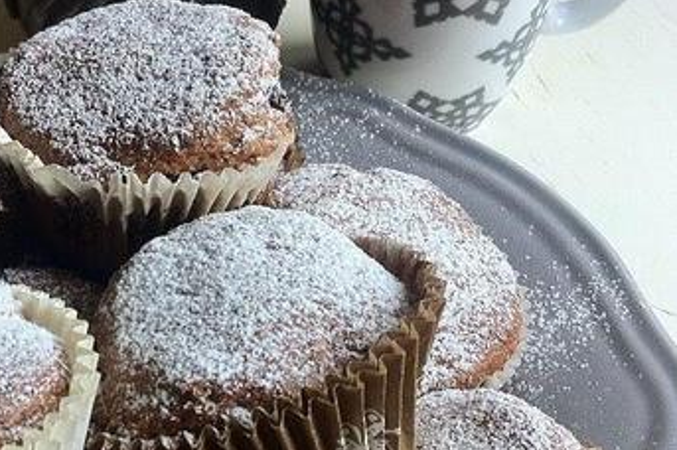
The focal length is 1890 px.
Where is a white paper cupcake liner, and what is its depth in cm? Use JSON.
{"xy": [119, 198], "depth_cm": 42.9}
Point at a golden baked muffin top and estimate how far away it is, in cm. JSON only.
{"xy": [149, 89], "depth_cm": 43.5}
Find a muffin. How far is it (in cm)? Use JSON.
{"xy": [263, 385], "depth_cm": 37.1}
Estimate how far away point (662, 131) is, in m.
0.580
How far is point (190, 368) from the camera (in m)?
0.373
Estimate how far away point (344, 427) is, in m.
0.372
